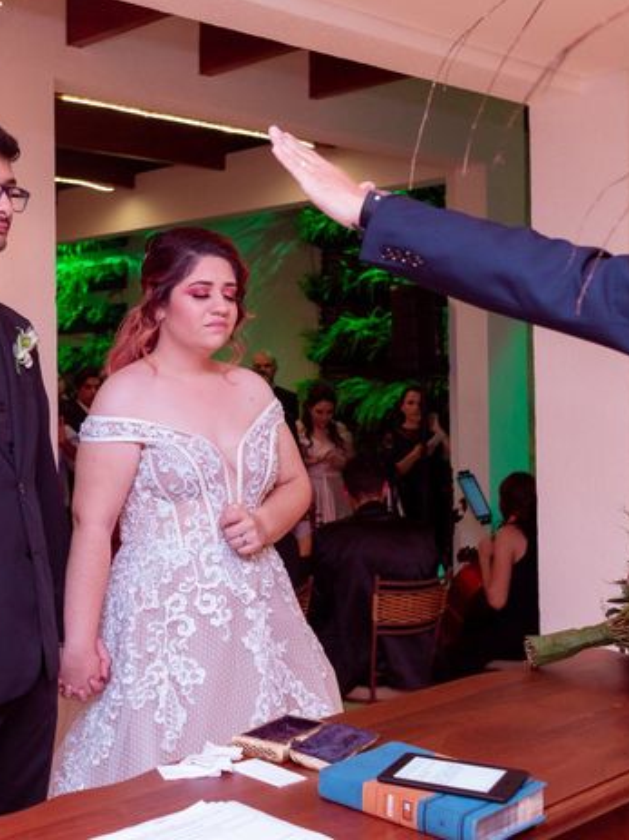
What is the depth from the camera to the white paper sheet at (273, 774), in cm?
196.0
